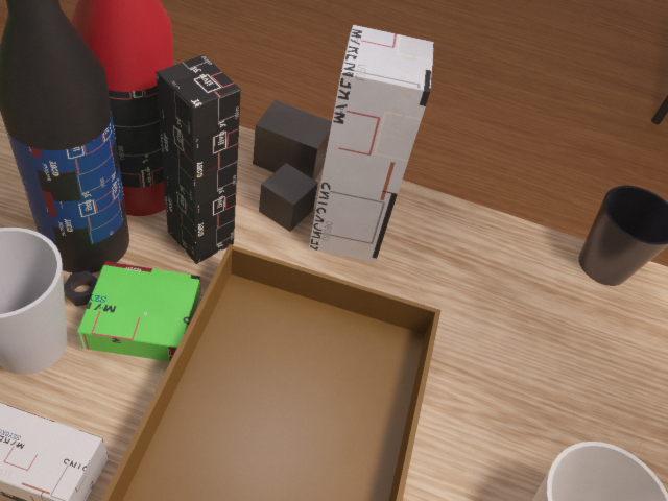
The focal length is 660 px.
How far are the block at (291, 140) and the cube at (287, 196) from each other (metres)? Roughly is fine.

About 0.07 m apart.

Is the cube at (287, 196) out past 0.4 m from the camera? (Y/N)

Y

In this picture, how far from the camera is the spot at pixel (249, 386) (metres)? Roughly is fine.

0.55 m, roughly.

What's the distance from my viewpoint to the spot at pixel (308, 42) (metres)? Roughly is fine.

That's 2.05 m.

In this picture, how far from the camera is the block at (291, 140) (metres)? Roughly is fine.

About 0.66 m.

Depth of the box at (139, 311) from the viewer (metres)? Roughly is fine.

Around 0.55 m.

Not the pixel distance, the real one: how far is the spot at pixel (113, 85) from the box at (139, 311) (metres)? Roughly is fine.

About 0.18 m.

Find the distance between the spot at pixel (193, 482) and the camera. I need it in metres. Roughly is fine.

Close to 0.49 m.

